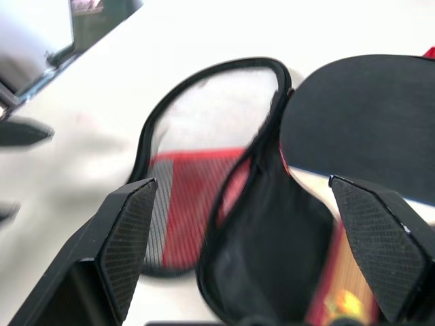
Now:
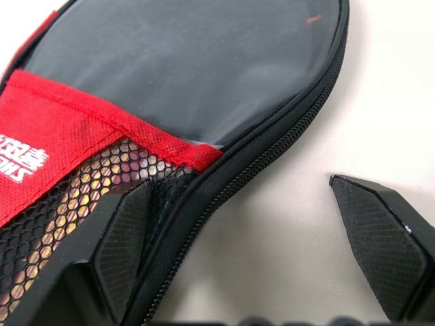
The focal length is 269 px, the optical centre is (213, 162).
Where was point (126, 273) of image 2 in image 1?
on the gripper
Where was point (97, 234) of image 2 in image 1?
on the gripper
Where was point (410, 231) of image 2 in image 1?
on the gripper
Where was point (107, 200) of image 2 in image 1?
on the gripper
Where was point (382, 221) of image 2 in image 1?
on the gripper
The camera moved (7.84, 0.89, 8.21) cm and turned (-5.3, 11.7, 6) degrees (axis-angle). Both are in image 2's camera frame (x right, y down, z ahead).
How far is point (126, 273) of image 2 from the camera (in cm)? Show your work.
In image 1: it moves with the camera, so can't triangulate
Depth by eye ≈ 7.3 cm
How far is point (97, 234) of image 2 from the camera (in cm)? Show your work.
In image 1: it moves with the camera, so can't triangulate
Depth by eye ≈ 6.3 cm
